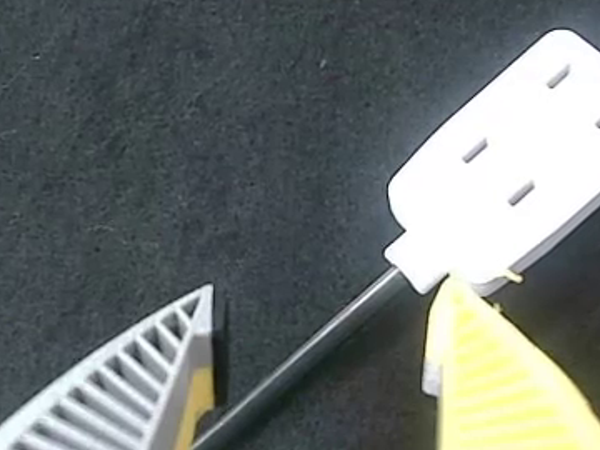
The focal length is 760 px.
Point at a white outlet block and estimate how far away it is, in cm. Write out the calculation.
Location: (564, 127)
Edge pixels: (463, 109), (570, 230)
Size in the image = sqrt((570 - 463)^2 + (230 - 109)^2) = 162 px
Real size: about 3.0 cm
Depth = focal length * real size / size in the image = 760 * 3.0 / 162 = 14.1 cm
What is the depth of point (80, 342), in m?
0.173
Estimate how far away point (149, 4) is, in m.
0.199
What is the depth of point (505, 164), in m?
0.143
